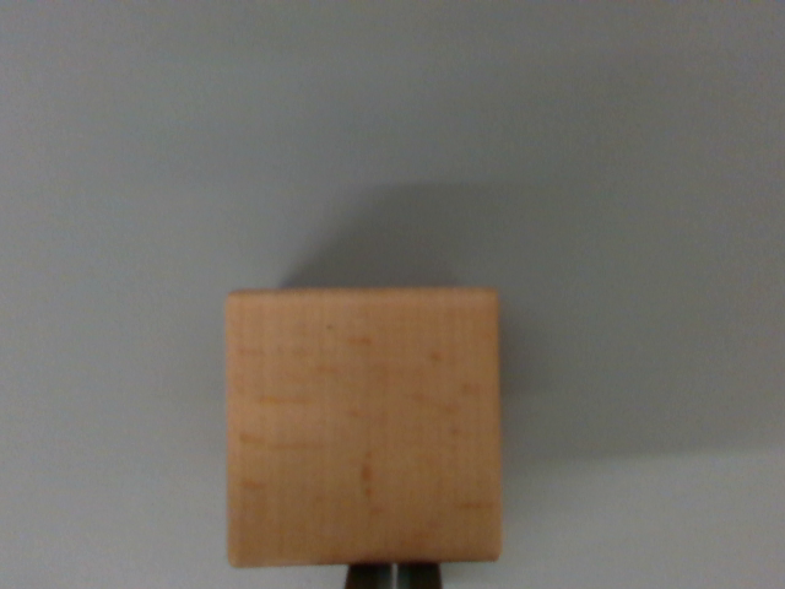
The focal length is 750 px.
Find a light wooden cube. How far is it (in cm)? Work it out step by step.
Location: (363, 398)
Endpoints: (362, 290), (365, 562)
Size in pixels = √((365 − 362)² + (562 − 290)²) = 272 px
Real size ≈ 4.2 cm
Distance = focal length × real size ÷ size in pixels = 750 × 4.2 ÷ 272 = 11.6 cm
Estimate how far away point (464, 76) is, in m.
0.159
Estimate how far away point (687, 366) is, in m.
0.160
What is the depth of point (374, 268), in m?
0.159
